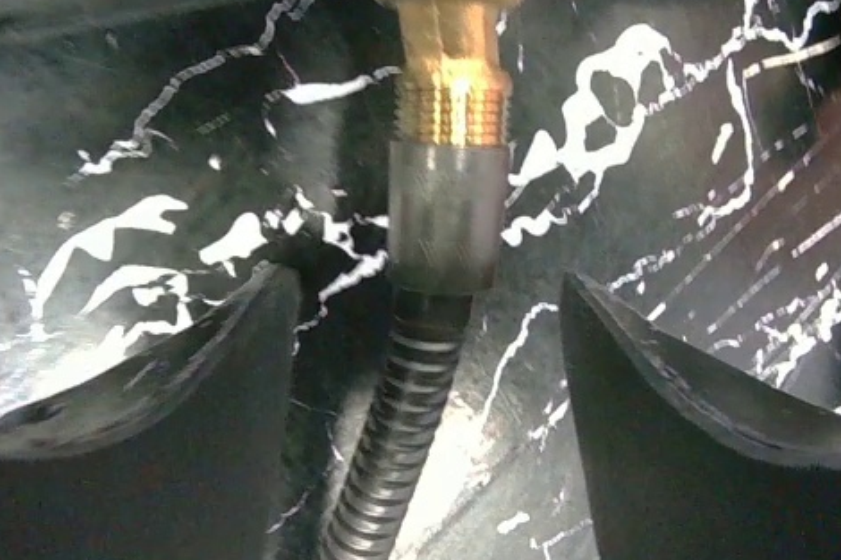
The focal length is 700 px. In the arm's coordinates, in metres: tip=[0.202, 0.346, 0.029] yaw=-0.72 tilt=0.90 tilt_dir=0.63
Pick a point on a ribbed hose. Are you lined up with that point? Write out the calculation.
Ribbed hose: pixel (430, 324)
Where the gripper would land if it went straight down: (426, 290)
Gap right in the image ≈ -0.006 m
Gap up in the image ≈ -0.002 m
Image right, in the arm's axes = (cos(yaw), sin(yaw)) = (cos(-0.72), sin(-0.72)) = (0.752, -0.659)
Image up, in the arm's axes = (-sin(yaw), cos(yaw)) = (0.659, 0.752)
Move = gap right * image right + gap up * image up = -0.006 * (0.752, -0.659) + (-0.002) * (0.659, 0.752) = (-0.006, 0.002) m
New position = tip + move = (0.202, 0.346) + (-0.006, 0.002) = (0.196, 0.348) m
Length of the move = sqrt((-0.006)^2 + 0.002^2) = 0.006 m
Lined up (within 0.02 m)? 0.006 < 0.02, so yes
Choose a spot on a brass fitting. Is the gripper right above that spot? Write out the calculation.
Brass fitting: pixel (450, 2)
Where the gripper would land if it went straight down: (426, 290)
Gap right in the image ≈ -0.007 m (as if seen from straight overhead; perspective puts the point's pixel right of the landing spot)
Gap up in the image ≈ 0.050 m
Image right, in the arm's axes = (cos(yaw), sin(yaw)) = (cos(-0.72), sin(-0.72)) = (0.752, -0.659)
Image up, in the arm's axes = (-sin(yaw), cos(yaw)) = (0.659, 0.752)
Move = gap right * image right + gap up * image up = -0.007 * (0.752, -0.659) + 0.050 * (0.659, 0.752) = (0.028, 0.042) m
New position = tip + move = (0.202, 0.346) + (0.028, 0.042) = (0.230, 0.388) m
Length of the move = sqrt(0.028^2 + 0.042^2) = 0.050 m
Lined up (within 0.02 m)? 0.050 >= 0.02, so no
